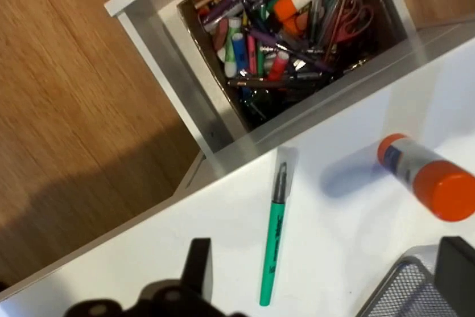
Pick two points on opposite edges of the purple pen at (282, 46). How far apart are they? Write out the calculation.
Actual size ≈ 13.1 cm
Edge pixels: (247, 30), (333, 70)
Size in pixels = √((333 - 247)² + (70 - 30)²) = 95 px
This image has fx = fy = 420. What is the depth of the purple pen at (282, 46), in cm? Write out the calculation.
Depth = focal length × actual size / size in pixels = 420 × 13.1 / 95 = 57.9 cm
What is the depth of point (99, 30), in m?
0.976
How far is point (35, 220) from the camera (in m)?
1.165
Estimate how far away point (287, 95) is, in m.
0.611
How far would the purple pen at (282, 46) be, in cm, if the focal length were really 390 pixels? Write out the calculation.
Depth = focal length × actual size / size in pixels = 390 × 13.1 / 95 = 53.8 cm
